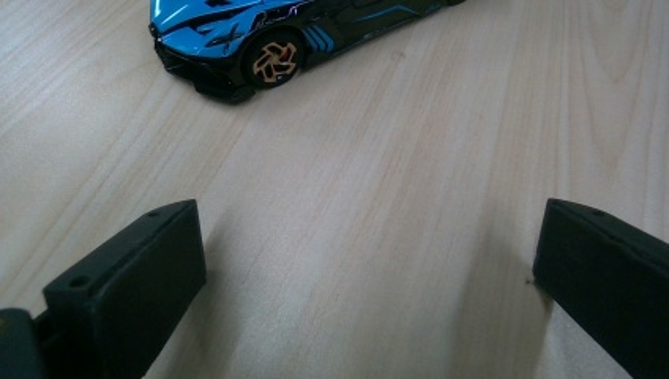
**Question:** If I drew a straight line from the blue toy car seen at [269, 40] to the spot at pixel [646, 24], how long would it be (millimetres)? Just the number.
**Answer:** 160

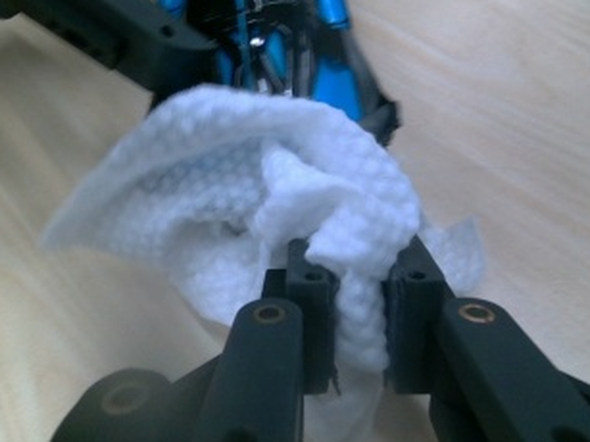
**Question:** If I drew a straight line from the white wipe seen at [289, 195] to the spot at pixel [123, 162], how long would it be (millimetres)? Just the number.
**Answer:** 33

